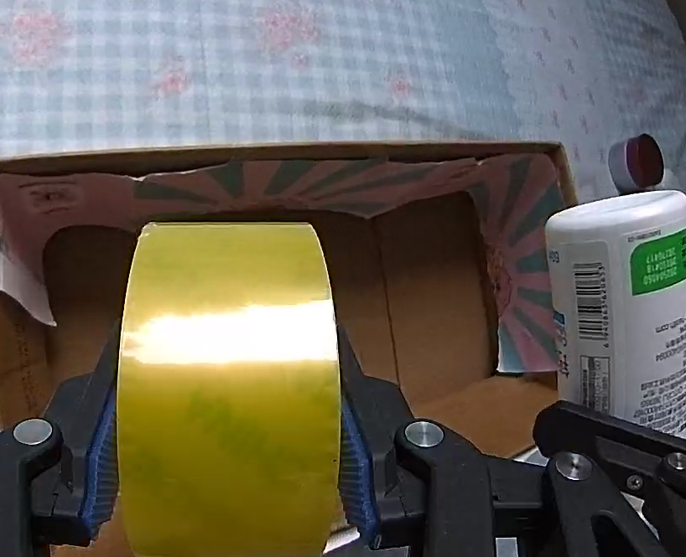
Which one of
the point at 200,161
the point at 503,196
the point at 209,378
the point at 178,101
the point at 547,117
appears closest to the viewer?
the point at 209,378

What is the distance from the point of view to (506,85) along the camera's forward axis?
412mm

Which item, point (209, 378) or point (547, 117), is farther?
point (547, 117)

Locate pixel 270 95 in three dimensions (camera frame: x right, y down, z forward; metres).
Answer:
(-0.045, -0.118, 0.317)

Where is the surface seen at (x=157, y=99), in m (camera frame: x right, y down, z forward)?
(-0.110, -0.108, 0.284)

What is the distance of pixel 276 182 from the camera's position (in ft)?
0.823

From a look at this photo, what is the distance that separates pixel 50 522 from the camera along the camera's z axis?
0.062 m

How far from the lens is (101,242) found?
261 millimetres

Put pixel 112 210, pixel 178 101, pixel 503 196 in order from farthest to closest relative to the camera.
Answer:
pixel 503 196, pixel 178 101, pixel 112 210

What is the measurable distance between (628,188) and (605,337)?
1.365ft

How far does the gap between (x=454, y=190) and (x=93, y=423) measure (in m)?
0.314

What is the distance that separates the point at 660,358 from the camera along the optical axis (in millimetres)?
122

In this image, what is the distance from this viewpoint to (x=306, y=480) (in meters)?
0.091

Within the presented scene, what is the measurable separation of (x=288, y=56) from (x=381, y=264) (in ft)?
0.499

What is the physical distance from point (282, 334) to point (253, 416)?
0.016 m

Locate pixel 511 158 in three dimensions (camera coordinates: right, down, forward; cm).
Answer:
(10.5, -6.9, 29.8)

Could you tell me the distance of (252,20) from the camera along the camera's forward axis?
0.314 meters

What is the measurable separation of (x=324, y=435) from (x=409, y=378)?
0.849ft

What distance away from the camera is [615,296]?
129mm

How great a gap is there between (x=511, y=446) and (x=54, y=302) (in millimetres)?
261

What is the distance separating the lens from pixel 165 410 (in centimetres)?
8.5

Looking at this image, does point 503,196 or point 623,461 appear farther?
point 503,196

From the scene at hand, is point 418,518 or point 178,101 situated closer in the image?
point 418,518
